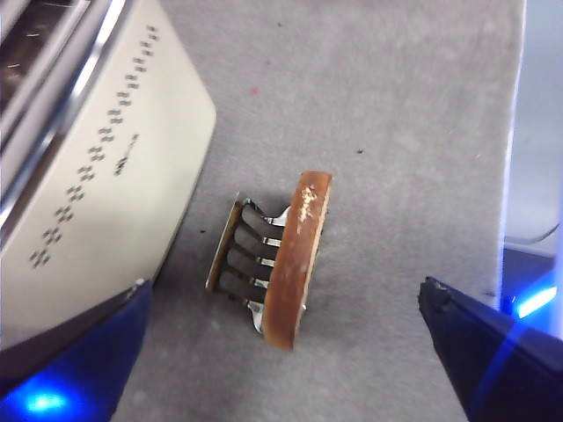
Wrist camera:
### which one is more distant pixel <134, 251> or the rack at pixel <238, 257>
The rack at pixel <238, 257>

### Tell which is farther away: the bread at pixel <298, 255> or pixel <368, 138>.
Pixel <368, 138>

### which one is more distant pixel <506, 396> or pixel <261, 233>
Pixel <261, 233>

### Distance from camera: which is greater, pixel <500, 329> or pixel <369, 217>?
Pixel <369, 217>

